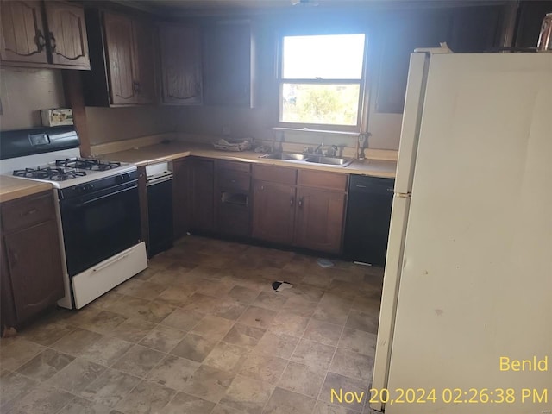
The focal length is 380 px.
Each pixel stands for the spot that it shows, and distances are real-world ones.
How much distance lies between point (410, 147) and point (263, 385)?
141 cm

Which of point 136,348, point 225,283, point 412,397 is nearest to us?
point 412,397

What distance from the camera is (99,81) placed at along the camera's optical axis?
314 centimetres

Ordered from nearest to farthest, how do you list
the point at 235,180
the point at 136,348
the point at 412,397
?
the point at 412,397
the point at 136,348
the point at 235,180

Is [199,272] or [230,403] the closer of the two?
[230,403]

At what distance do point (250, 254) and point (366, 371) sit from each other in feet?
5.64

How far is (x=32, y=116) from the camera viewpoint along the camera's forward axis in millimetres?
2857

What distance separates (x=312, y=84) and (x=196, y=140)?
1482mm

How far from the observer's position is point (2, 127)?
2652 millimetres

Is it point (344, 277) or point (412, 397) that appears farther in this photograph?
point (344, 277)

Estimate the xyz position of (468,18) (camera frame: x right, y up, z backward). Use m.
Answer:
(1.53, 1.50, -3.04)

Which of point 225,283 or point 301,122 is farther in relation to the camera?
point 301,122

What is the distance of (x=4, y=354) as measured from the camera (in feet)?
7.17

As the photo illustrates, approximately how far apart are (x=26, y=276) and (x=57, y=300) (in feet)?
1.06

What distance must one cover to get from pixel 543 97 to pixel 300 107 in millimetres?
2783

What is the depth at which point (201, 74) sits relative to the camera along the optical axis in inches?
154

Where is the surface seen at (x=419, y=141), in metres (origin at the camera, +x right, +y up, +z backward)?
(0.55, 0.25, -1.47)

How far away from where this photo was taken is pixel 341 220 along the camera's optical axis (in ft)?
11.0

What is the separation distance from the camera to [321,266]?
11.2ft

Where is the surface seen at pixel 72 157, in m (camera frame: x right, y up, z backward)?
(-1.66, 0.40, -3.12)

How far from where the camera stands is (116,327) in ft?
8.07

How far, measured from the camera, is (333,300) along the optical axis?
9.37ft

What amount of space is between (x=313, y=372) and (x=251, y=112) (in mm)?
2797
